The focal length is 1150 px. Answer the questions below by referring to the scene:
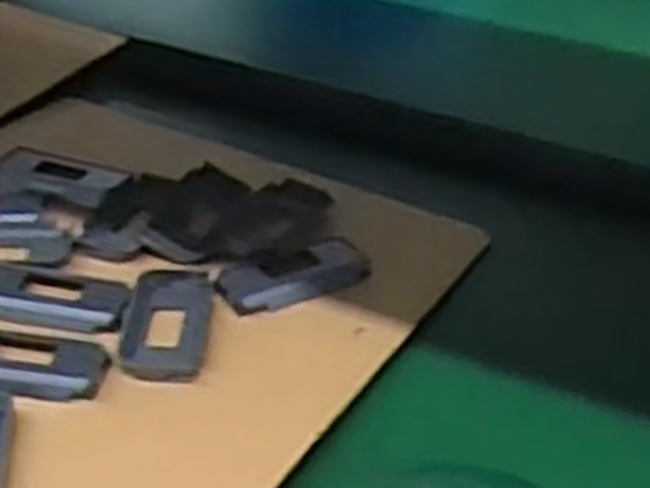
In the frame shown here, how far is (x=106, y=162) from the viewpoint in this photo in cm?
63.6

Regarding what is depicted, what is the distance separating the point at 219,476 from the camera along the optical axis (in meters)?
0.449

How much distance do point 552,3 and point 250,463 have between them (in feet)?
1.851

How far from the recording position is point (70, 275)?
0.543 metres

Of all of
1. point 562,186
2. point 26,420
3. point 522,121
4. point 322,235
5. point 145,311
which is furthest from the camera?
point 522,121

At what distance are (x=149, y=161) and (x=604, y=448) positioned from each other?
29.6 cm

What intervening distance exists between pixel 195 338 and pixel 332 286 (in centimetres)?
7.6

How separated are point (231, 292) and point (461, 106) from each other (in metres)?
0.488

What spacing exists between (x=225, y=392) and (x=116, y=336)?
58mm

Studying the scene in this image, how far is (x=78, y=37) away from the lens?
29.91 inches

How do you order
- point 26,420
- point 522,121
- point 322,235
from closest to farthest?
point 26,420 < point 322,235 < point 522,121

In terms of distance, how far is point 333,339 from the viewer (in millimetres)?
525

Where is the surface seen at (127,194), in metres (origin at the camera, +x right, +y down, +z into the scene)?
(-0.105, -0.026, 0.609)

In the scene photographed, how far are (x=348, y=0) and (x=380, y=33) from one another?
0.127 ft

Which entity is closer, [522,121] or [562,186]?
[562,186]

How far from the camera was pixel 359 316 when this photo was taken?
540 millimetres

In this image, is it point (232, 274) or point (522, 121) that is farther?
point (522, 121)

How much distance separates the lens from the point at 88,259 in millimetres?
558

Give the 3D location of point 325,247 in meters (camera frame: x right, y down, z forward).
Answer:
(0.000, 0.002, 0.570)

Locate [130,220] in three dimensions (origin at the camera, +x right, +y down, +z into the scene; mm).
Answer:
(-100, -12, 589)

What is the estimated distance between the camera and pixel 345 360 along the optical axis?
51.2cm

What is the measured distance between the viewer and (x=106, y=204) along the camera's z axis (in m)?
0.599

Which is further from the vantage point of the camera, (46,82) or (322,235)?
(46,82)
